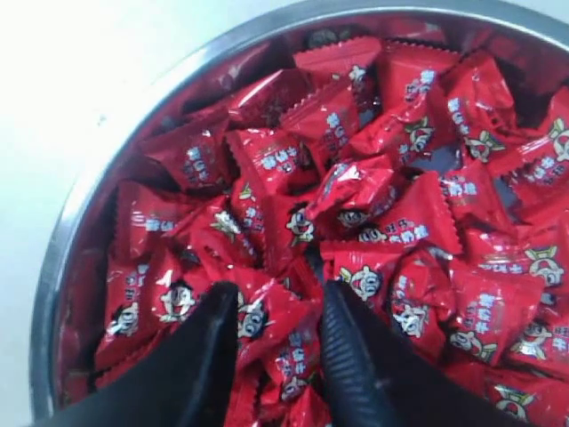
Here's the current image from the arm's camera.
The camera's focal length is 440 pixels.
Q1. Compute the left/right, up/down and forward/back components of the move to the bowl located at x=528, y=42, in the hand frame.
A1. Right 0.081 meters, up 0.068 meters, forward 0.050 meters.

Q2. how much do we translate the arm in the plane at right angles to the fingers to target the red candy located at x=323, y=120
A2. Right 0.015 meters, up 0.043 meters.

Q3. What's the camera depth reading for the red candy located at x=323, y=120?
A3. 0.152 meters.

